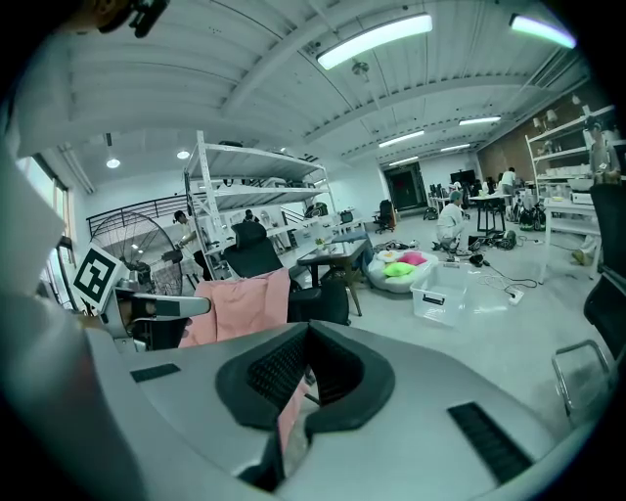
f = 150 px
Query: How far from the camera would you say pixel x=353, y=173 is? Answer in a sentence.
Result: The estimated depth of pixel x=353, y=173 from the camera is 5.03 meters.
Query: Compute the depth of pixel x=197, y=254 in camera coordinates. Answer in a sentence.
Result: The camera is separated from pixel x=197, y=254 by 2.15 meters.
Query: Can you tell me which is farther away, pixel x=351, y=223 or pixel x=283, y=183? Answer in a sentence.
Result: Comparing pixel x=351, y=223 with pixel x=283, y=183, the object at greater depth is pixel x=351, y=223.
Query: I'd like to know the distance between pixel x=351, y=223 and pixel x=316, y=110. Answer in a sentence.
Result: The actual distance between pixel x=351, y=223 and pixel x=316, y=110 is close to 2.30 meters.
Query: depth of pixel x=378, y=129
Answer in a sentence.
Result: The distance between the lens and pixel x=378, y=129 is 3.01 meters.
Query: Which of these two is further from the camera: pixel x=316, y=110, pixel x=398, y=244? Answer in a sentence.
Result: Checking pixel x=316, y=110 against pixel x=398, y=244, the farther from the camera turns out to be pixel x=398, y=244.
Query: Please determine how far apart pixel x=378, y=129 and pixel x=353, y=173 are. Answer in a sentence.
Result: The distance separating pixel x=378, y=129 and pixel x=353, y=173 is roughly 2.05 meters.
